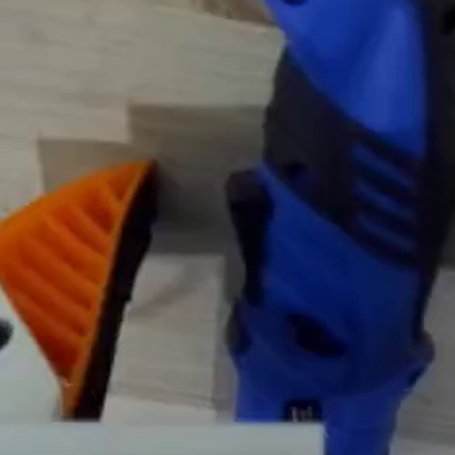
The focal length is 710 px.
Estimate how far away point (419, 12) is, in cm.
18.0
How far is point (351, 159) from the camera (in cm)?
17.6
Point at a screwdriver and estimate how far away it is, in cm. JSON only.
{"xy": [347, 206], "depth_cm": 17.5}
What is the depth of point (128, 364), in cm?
24.0
